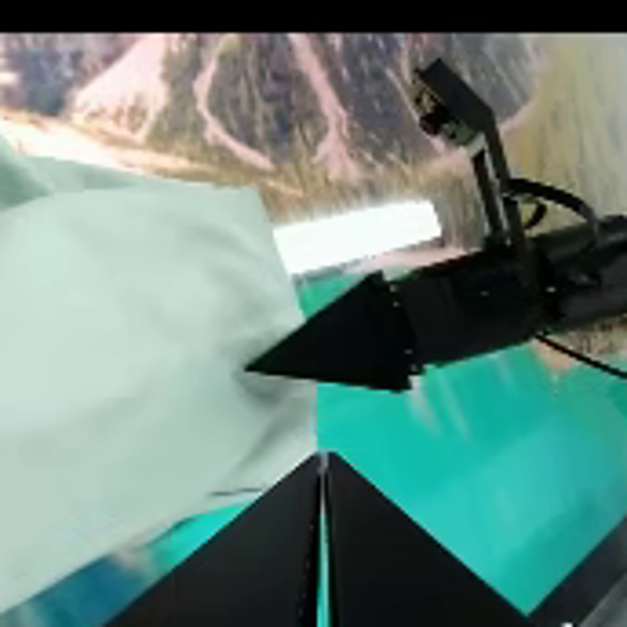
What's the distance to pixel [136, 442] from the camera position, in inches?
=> 16.9 inches.
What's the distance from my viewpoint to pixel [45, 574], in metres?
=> 0.390 metres.
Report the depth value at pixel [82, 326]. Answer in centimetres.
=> 41.6 centimetres.
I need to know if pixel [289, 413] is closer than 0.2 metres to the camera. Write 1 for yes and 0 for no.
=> 0
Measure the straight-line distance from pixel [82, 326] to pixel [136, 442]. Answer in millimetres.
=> 63 millimetres.
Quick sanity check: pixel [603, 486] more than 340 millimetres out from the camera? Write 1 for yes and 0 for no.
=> 1
